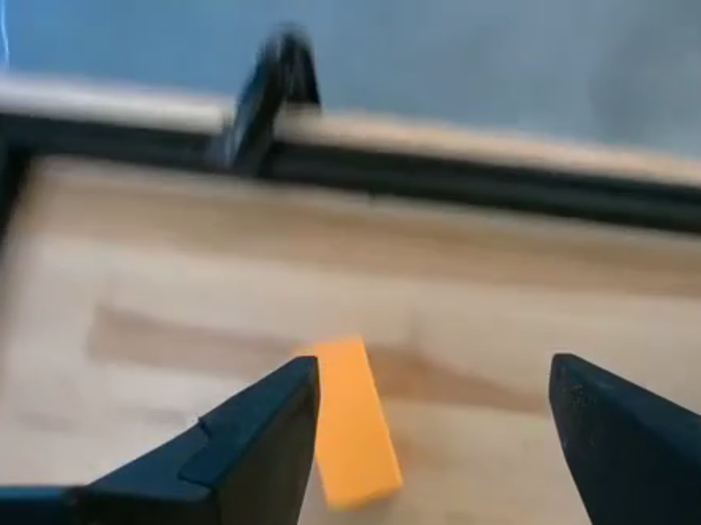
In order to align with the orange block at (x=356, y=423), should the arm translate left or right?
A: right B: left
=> B
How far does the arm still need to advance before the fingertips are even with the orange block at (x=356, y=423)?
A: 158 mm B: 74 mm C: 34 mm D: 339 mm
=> B
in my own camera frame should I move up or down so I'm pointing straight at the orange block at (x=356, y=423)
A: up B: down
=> B
